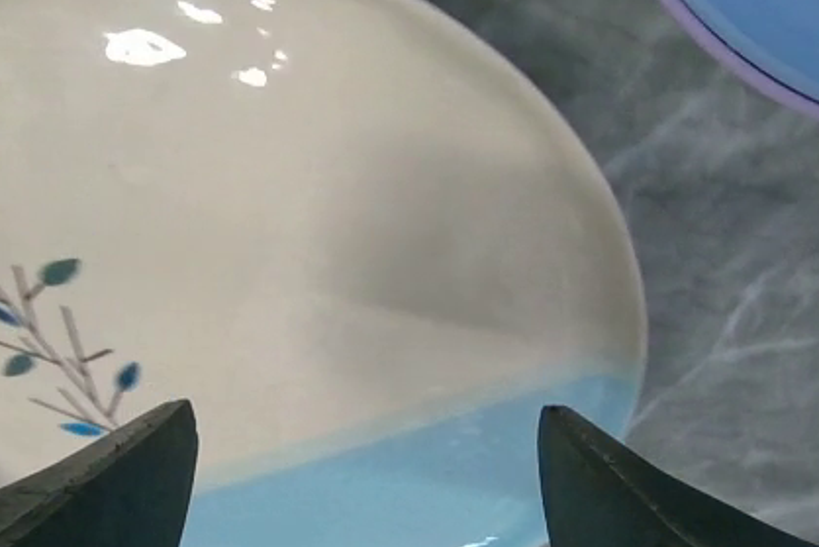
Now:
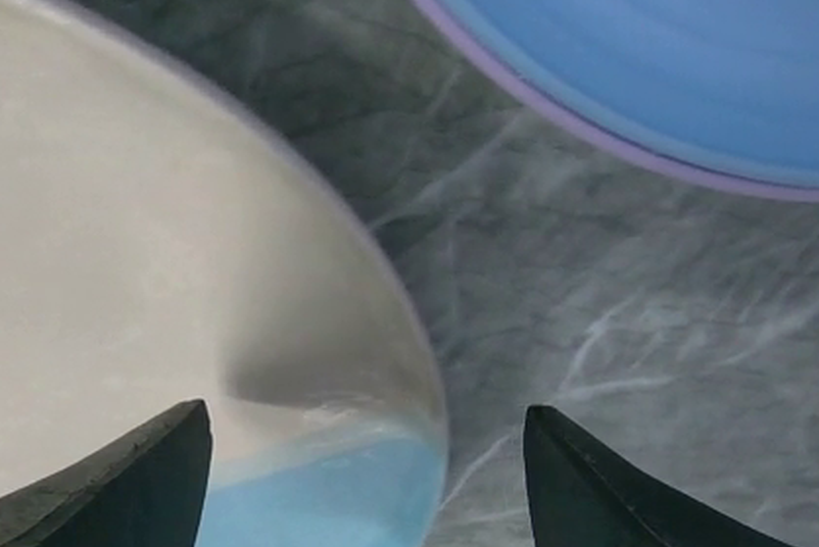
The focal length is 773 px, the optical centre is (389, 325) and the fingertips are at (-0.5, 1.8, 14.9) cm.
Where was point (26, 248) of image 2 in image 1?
[303, 197]
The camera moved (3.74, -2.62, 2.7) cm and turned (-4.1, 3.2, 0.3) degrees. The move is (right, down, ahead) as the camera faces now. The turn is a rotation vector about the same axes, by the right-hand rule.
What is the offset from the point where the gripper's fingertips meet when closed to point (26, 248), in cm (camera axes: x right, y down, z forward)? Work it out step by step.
Same point in image 1: (303, 197)
Lens distortion: small
With the camera's turn undone = (303, 197) rotated by (4.1, -3.2, -0.3) degrees = (257, 139)
Shift in x = 257 - 26 = 231 px
Pixels from centre = 257 - 389 = -132 px
Depth = (focal length * move right - pixels from centre * move ahead) / shift = (773 * 3.74 - (-132) * 2.7) / 231 = (2891.02 - (-356.4)) / 231 = 3247.42 / 231 = 14.1 cm
Right of the camera = (x - centre x) * depth / focal length = (26 - 389) * 14.1 / 773 = -6.6 cm
Down from the camera = (y - centre y) * depth / focal length = (248 - 325) * 14.1 / 773 = -1.4 cm
Offset = (right, down, depth) - fingertips = (-6.6, -1.4, 14.1) - (-0.5, 1.8, 14.9) = (-6.1, -3.2, -0.8) cm
Would the fingertips close on that exact spot? no
